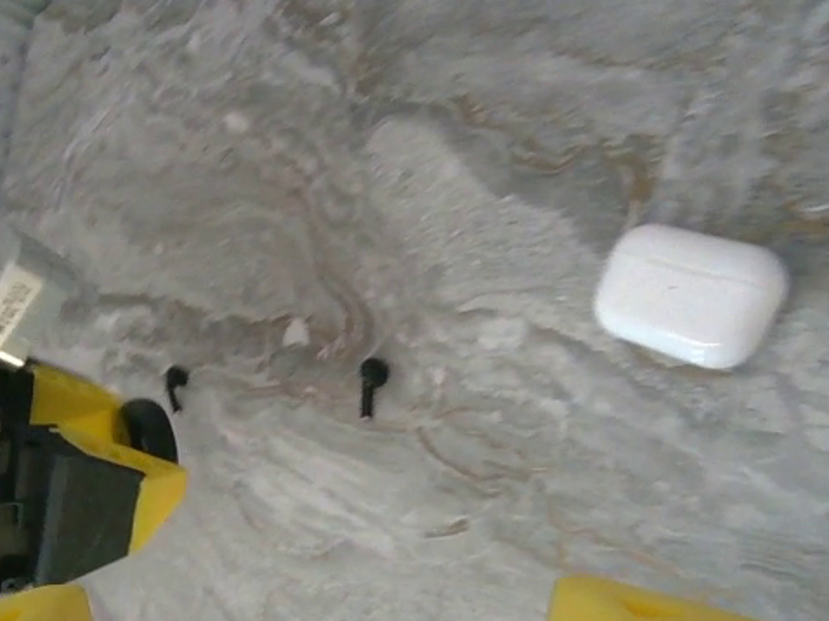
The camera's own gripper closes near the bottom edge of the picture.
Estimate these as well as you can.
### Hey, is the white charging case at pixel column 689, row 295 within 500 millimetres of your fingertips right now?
yes

